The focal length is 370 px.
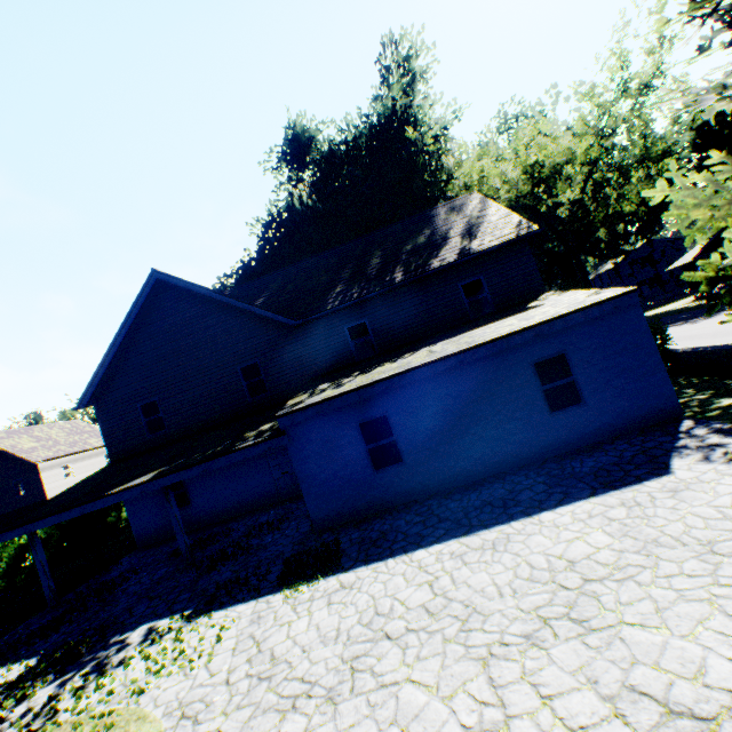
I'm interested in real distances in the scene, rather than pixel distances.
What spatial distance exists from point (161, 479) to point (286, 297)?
32.0 feet

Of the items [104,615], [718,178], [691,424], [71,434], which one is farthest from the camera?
[71,434]

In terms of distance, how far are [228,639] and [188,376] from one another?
11983 millimetres

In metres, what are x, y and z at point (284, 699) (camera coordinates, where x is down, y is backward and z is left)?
(4.25, -4.67, 1.04)

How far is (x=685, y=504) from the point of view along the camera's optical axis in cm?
570

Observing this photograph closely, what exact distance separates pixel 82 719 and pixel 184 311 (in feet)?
45.0

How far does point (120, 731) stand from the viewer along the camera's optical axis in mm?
5141

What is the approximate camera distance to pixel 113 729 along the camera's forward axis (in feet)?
17.2

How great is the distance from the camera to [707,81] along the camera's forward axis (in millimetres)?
6254

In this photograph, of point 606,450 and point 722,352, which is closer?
point 606,450

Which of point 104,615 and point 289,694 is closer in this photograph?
point 289,694

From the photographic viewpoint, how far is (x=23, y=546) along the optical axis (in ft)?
60.7

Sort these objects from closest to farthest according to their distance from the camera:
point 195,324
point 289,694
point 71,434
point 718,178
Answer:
point 289,694
point 718,178
point 195,324
point 71,434

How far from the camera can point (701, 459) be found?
22.6ft

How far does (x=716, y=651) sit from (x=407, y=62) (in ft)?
109

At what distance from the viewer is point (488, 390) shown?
990 cm

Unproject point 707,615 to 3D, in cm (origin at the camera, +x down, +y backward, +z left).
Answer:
(258, -378, -352)

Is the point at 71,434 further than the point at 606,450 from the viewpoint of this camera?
Yes

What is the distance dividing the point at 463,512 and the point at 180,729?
5.92 m

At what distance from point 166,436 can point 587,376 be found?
16.4 m

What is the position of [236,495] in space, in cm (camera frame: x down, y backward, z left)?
(564, -1590, 564)

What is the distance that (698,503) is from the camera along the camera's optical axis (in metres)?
5.61

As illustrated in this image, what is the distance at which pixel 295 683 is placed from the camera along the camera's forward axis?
4871 mm
